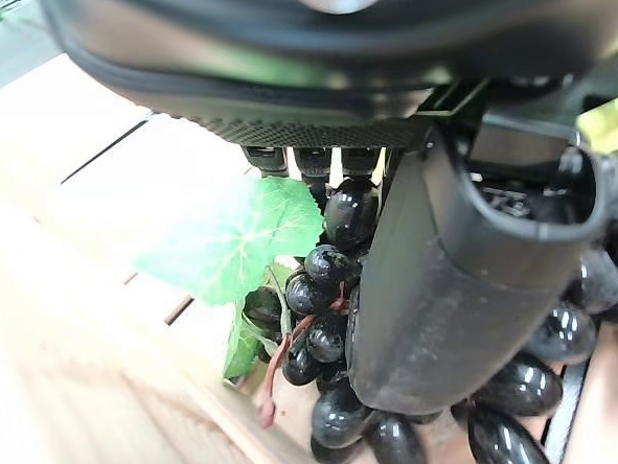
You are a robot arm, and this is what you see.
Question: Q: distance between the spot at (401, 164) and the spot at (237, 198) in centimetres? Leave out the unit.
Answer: 6.4

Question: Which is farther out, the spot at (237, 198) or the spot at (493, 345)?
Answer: spot at (237, 198)

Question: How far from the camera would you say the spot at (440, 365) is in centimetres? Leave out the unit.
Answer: 6.4

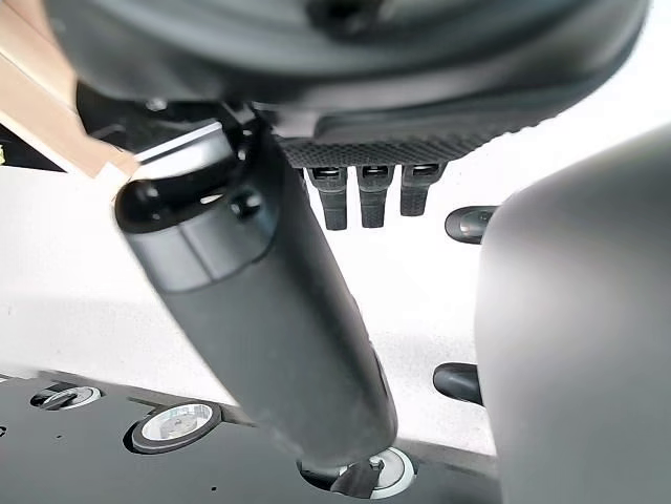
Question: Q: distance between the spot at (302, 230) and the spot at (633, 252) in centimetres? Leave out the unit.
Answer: 13.7

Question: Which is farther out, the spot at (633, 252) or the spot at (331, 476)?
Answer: spot at (331, 476)

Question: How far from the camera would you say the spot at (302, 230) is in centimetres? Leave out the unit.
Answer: 6.8

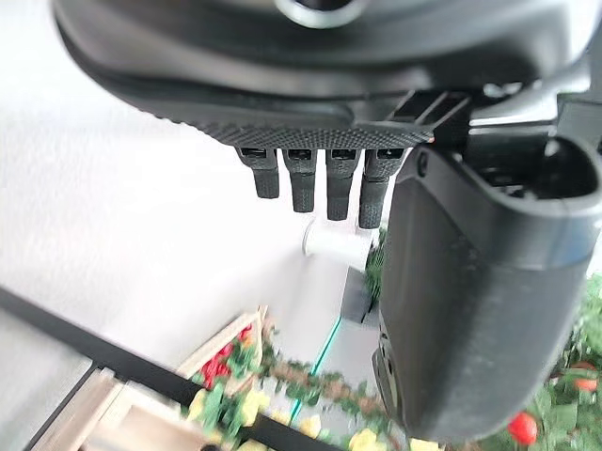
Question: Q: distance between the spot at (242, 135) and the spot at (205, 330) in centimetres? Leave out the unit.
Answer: 112.4

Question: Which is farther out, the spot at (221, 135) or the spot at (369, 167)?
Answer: spot at (369, 167)

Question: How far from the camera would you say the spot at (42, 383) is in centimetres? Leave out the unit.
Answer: 55.1

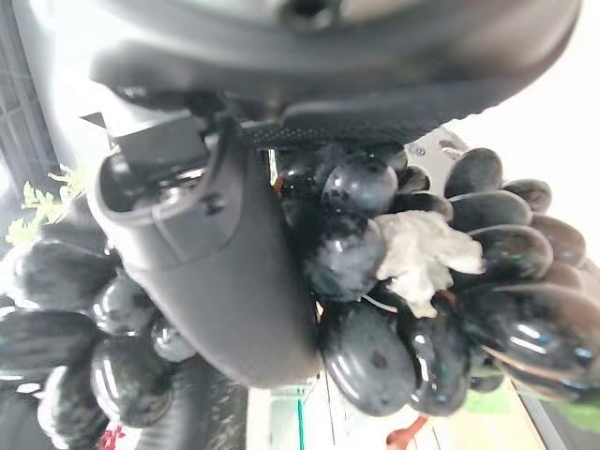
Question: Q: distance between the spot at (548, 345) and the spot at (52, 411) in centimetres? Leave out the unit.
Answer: 12.4

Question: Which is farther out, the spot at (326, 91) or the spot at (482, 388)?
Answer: spot at (482, 388)

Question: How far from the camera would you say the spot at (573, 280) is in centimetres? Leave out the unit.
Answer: 7.3

